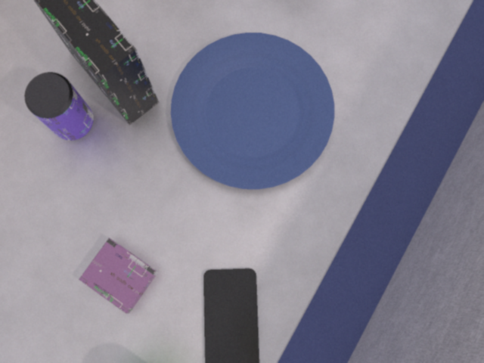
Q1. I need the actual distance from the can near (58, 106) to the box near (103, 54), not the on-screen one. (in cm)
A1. 12 centimeters

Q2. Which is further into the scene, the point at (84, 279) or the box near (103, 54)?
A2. the point at (84, 279)

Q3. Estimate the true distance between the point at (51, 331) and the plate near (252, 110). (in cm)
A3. 44 centimeters

